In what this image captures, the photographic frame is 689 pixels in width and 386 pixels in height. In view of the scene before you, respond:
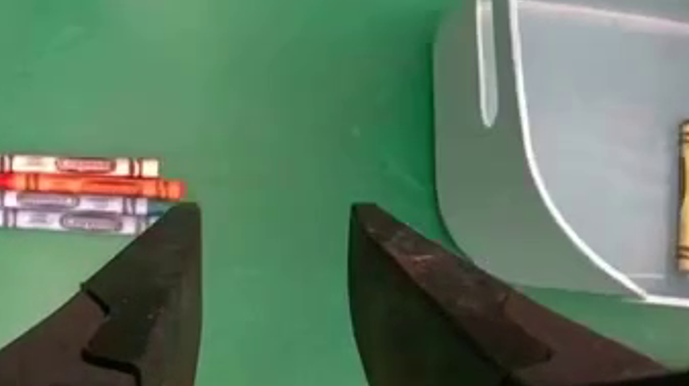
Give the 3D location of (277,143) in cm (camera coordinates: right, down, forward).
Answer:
(-3.4, -2.5, 33.1)

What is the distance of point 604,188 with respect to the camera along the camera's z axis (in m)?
0.364

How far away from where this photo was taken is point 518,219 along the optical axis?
25.0 centimetres

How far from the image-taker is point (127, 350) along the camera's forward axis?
0.200 ft

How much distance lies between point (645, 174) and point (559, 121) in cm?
5.0

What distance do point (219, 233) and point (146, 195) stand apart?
0.039 m

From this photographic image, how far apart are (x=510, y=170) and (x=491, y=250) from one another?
0.052 m

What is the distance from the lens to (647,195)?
36.9cm

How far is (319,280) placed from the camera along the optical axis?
0.321 m

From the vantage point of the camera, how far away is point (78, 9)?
32.0 cm

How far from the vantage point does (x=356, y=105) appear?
0.346 m

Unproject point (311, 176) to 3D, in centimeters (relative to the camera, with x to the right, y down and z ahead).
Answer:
(-1.7, -0.8, 33.2)

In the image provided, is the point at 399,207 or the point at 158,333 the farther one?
the point at 399,207

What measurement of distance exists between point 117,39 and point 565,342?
11.84 inches

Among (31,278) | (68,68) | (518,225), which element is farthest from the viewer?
(68,68)

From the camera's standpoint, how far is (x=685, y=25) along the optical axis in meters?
0.395

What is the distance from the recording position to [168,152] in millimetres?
316

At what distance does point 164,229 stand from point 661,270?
0.324 m

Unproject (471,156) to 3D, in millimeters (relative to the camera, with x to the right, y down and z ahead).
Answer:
(51, -16, 288)

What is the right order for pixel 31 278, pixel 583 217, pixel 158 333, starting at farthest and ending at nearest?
pixel 583 217, pixel 31 278, pixel 158 333

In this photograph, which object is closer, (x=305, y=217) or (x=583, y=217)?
(x=305, y=217)

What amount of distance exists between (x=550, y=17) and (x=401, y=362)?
332 millimetres

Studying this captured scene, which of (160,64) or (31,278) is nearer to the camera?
(31,278)
